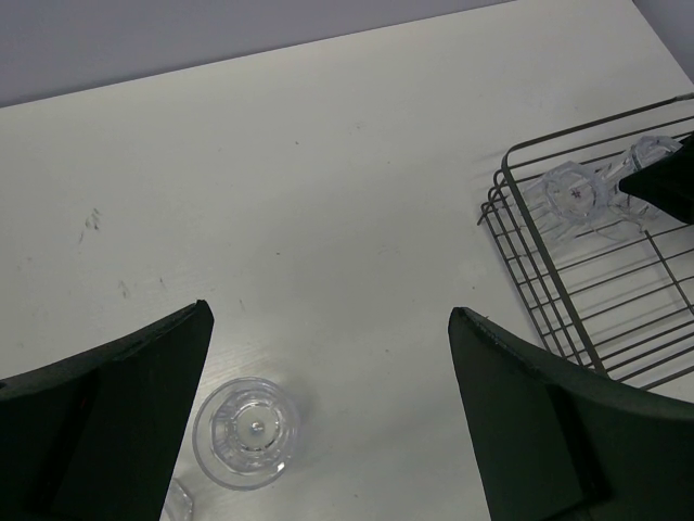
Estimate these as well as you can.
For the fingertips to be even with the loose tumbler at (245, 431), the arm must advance 54 mm.
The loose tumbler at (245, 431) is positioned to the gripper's left.
